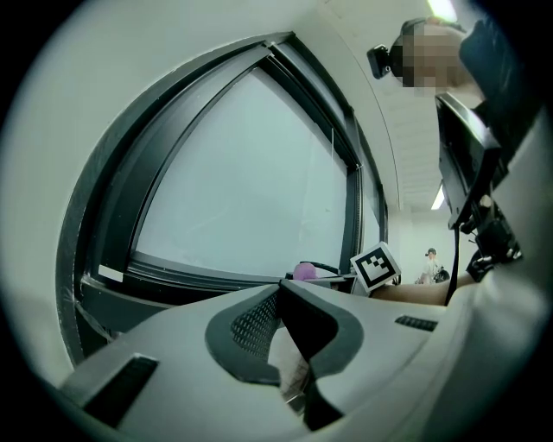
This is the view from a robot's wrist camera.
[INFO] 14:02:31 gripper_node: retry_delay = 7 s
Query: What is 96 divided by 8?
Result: 12
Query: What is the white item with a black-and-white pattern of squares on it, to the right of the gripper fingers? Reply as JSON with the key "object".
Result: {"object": "fiducial marker"}
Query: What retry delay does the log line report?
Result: 7 s
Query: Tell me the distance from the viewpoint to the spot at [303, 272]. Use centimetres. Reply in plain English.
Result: The camera is separated from the spot at [303, 272] by 30.7 cm.
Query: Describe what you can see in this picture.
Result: A fisheye view shows a gripper in front of a large dark-framed window in a white room, with a person wearing a head-mounted device at the upper right and another person in the background.
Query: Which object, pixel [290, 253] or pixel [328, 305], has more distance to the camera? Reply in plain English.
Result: Ranking pixel [290, 253] and pixel [328, 305] by depth, the farther comes out as pixel [290, 253].
